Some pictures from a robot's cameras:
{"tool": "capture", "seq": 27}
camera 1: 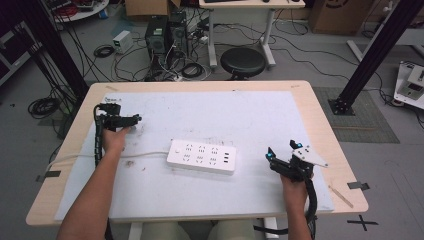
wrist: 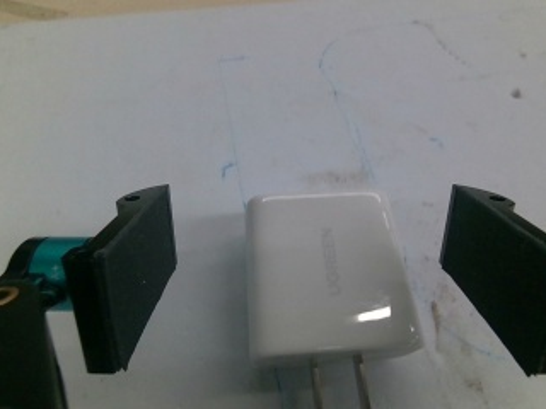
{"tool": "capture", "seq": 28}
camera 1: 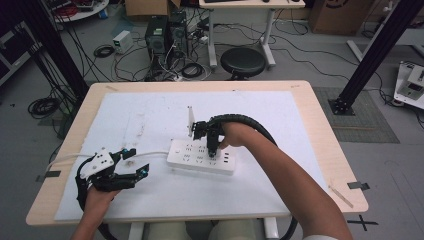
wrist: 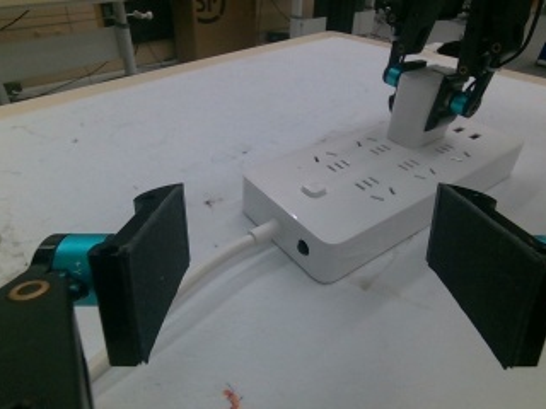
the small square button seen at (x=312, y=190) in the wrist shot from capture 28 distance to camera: 0.219 metres
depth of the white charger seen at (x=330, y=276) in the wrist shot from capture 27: 0.111 metres
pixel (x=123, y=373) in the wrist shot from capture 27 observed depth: 0.116 metres
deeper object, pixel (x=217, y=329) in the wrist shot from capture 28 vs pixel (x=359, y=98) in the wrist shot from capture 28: pixel (x=359, y=98) in the wrist shot from capture 28
